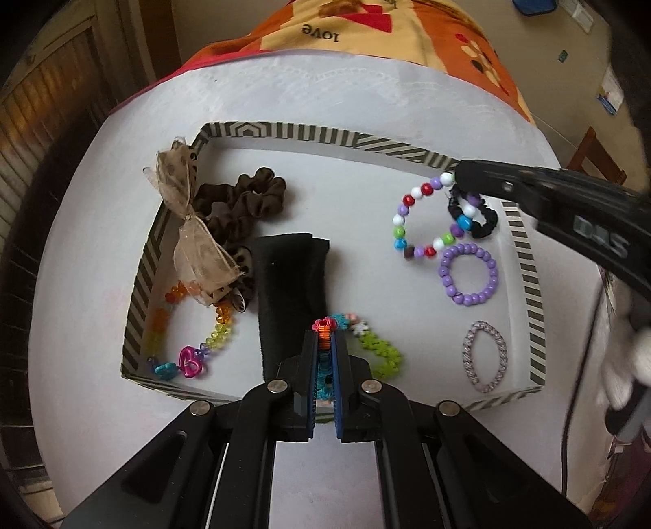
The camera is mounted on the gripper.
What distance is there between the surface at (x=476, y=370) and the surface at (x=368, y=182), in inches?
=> ~7.8in.
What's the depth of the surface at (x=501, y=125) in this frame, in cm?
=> ~25.5cm.
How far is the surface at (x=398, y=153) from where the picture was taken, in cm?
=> ~21.6cm.
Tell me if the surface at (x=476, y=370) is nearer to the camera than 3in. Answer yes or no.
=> No.
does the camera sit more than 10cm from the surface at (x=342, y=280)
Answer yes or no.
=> Yes.
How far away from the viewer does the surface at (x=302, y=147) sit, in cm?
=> ~22.0cm.
